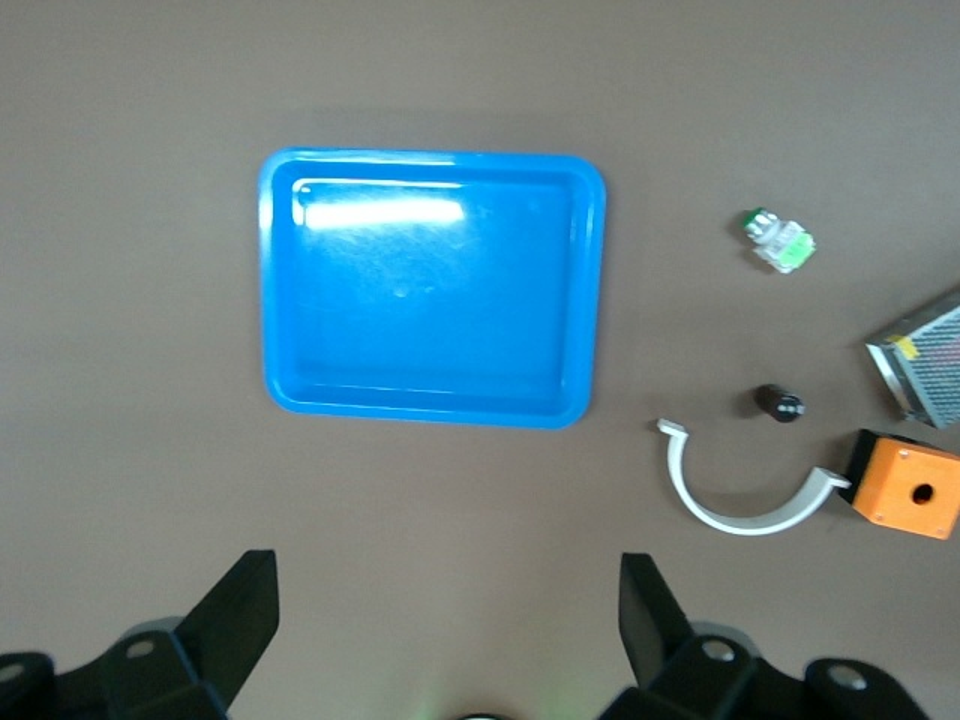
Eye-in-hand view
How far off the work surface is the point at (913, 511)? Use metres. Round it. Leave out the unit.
0.06
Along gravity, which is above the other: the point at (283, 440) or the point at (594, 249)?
point at (594, 249)
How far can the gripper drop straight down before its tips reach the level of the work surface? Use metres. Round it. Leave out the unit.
0.45
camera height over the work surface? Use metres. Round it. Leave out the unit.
0.59
